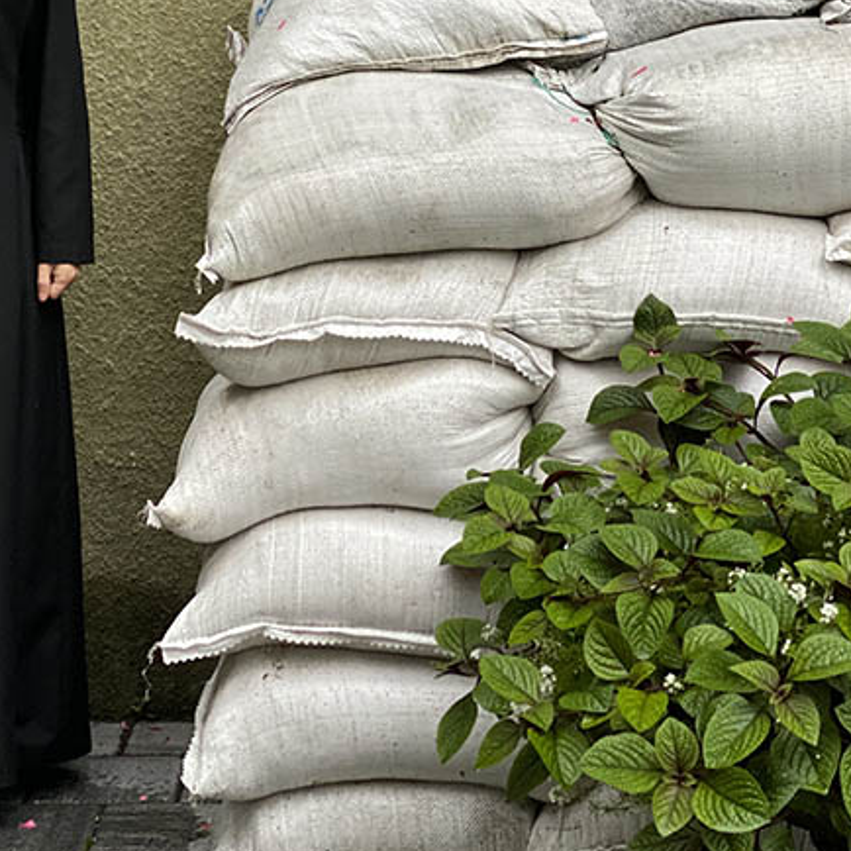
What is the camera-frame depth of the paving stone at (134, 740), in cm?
390.8
